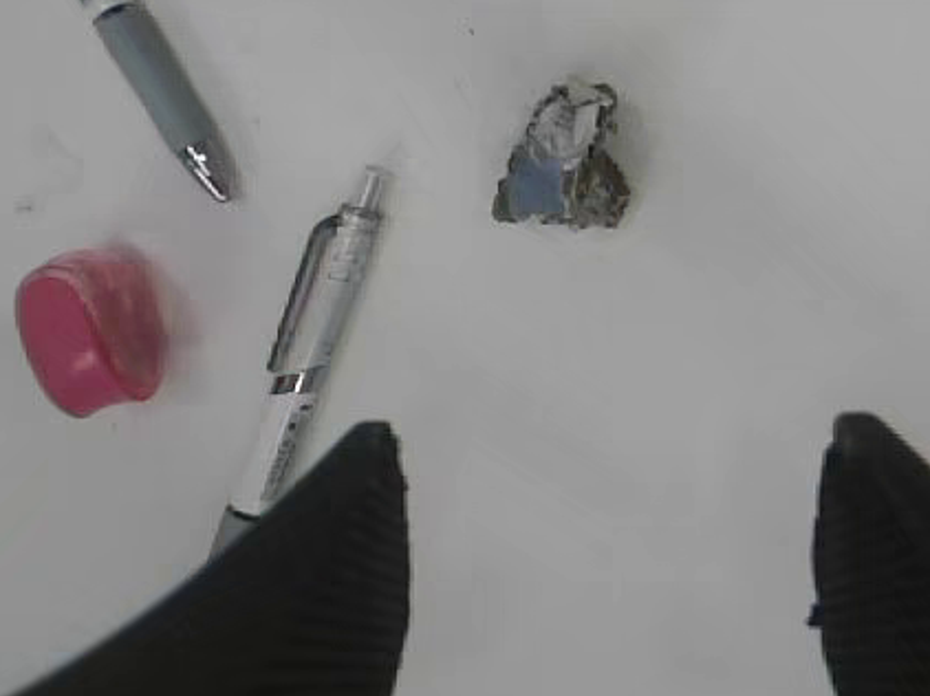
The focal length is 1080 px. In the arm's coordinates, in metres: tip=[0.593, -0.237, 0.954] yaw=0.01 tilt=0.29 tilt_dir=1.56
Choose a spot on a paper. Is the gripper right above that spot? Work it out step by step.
Paper: pixel (563, 161)
Going straight down, the gripper lands at: (590, 232)
Gap right in the picture ≈ -0.007 m
Gap up in the picture ≈ 0.021 m
Picture right, in the arm's axes = (cos(yaw), sin(yaw)) = (cos(0.01), sin(0.01)) = (1.000, 0.010)
Picture up, in the arm's axes = (-sin(yaw), cos(yaw)) = (-0.010, 1.000)
Move = gap right × picture right + gap up × picture up = -0.007 × (1.000, 0.010) + 0.021 × (-0.010, 1.000) = (-0.007, 0.021) m
New position = tip + move = (0.593, -0.237) + (-0.007, 0.021) = (0.586, -0.216) m
Distance to move = √((-0.007)² + 0.021²) = 0.022 m
Lined up (within 0.02 m)? 0.022 ≥ 0.02, so no
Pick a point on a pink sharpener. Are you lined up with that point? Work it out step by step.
Pink sharpener: pixel (91, 333)
Going straight down, the gripper lands at: (590, 232)
Gap right in the picture ≈ -0.117 m
Gap up in the picture ≈ -0.019 m
Picture right, in the arm's axes = (cos(yaw), sin(yaw)) = (cos(0.01), sin(0.01)) = (1.000, 0.010)
Picture up, in the arm's axes = (-sin(yaw), cos(yaw)) = (-0.010, 1.000)
Move = gap right × picture right + gap up × picture up = -0.117 × (1.000, 0.010) + (-0.019) × (-0.010, 1.000) = (-0.117, -0.020) m
New position = tip + move = (0.593, -0.237) + (-0.117, -0.020) = (0.476, -0.257) m
Distance to move = √((-0.117)² + (-0.020)²) = 0.119 m
Lined up (within 0.02 m)? 0.119 ≥ 0.02, so no
